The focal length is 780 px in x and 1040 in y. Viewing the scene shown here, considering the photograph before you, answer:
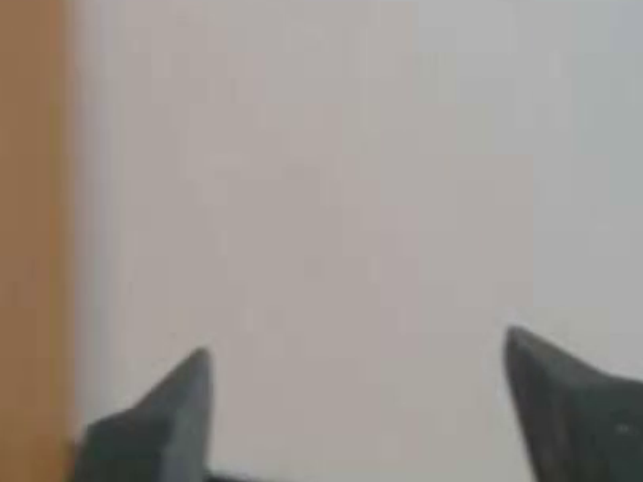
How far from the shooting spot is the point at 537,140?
2.216 feet

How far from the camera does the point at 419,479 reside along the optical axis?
2.623 ft

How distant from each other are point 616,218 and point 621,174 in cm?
3.2

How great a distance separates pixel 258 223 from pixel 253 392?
5.48 inches

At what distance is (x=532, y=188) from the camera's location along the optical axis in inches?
27.16

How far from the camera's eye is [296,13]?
2.112ft

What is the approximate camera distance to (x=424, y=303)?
0.730 meters

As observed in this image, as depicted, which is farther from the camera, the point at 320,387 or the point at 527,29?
the point at 320,387

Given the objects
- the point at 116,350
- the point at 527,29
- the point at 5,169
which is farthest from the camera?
the point at 116,350

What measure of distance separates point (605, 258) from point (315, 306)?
10.44 inches

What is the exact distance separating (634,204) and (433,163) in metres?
0.179

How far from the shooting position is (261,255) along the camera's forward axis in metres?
0.717

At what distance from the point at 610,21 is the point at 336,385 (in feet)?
1.131

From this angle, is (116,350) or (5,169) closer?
(5,169)

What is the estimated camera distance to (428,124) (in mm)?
673

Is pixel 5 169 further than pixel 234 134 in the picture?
No

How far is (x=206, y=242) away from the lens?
0.713 metres

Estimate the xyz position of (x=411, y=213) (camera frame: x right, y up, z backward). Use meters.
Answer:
(0.080, 0.017, -0.701)

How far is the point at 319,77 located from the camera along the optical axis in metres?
0.661

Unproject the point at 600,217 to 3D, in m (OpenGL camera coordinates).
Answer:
(0.246, 0.015, -0.696)

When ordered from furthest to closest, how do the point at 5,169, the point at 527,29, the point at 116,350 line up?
the point at 116,350 → the point at 527,29 → the point at 5,169

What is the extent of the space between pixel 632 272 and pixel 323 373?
293 millimetres

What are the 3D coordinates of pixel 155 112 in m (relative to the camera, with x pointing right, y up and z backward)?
(-0.142, 0.081, -0.673)
